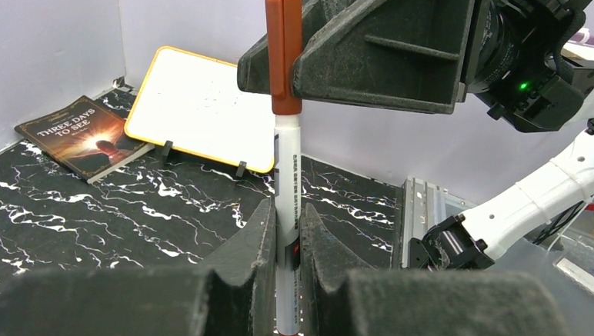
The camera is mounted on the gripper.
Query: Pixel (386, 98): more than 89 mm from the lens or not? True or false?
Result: true
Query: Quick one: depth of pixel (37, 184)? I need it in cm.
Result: about 53.5 cm
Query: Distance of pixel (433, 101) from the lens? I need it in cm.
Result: about 14.4 cm
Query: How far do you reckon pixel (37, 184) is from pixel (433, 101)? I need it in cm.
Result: about 62.6 cm
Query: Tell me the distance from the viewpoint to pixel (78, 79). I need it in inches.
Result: about 27.9 in
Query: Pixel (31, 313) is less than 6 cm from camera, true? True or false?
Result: true
